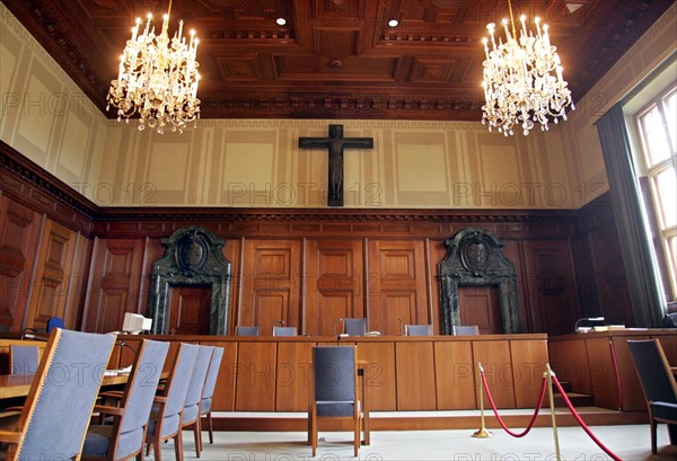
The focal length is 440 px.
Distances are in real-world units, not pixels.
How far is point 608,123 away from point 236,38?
20.7 ft

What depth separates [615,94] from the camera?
23.6 ft

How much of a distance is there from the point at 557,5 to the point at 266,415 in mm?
7060

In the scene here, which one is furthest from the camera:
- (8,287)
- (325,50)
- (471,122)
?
(471,122)

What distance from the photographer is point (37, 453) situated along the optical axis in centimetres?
166

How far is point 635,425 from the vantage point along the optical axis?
4867mm

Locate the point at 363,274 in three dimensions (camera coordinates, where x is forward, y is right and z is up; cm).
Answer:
(816, 47, -82)

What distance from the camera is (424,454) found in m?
3.66

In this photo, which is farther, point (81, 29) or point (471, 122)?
point (471, 122)

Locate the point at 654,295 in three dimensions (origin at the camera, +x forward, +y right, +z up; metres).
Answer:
(6.15, 4.45, -0.92)

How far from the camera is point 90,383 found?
6.34 ft

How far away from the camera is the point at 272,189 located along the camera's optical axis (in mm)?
8602

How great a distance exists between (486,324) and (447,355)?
3.01 m

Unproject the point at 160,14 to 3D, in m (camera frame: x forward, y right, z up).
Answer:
(6.83, -2.77, 3.38)

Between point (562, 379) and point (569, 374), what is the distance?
0.60 ft

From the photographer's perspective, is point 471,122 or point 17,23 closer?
point 17,23

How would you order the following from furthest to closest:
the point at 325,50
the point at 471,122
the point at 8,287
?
the point at 471,122 → the point at 325,50 → the point at 8,287

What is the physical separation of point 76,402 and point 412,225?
711 centimetres

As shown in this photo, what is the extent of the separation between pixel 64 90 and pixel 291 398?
637 cm

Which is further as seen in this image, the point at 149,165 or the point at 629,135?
the point at 149,165

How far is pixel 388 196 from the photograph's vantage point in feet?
28.3

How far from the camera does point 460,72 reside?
8.13 metres

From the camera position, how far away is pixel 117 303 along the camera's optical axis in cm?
796
